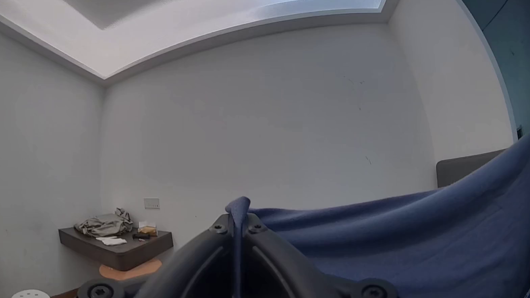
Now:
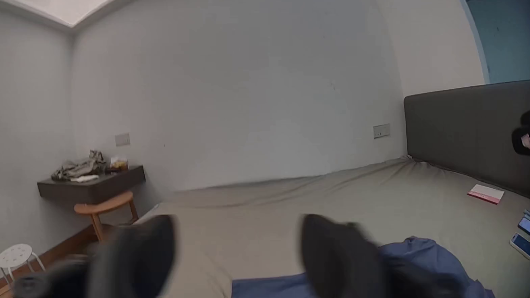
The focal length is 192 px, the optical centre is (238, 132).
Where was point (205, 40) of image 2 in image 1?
[242, 113]
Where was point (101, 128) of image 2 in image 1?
[129, 188]
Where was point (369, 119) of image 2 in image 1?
[403, 191]
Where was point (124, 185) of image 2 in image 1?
[152, 253]
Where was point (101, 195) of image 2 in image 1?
[128, 262]
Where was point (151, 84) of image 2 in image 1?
[185, 154]
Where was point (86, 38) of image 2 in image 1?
[118, 93]
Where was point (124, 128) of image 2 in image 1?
[155, 193]
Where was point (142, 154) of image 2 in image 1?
[171, 221]
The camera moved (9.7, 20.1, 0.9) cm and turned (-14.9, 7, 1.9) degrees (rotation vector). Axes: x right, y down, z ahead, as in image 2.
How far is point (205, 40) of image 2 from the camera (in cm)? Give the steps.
Match in image 1: (242, 113)
Lens distortion: too large to triangulate
Estimated depth ~ 139.3 cm
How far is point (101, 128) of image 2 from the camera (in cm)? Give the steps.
Match in image 1: (129, 188)
Lens distortion: too large to triangulate
Estimated depth ~ 157.2 cm
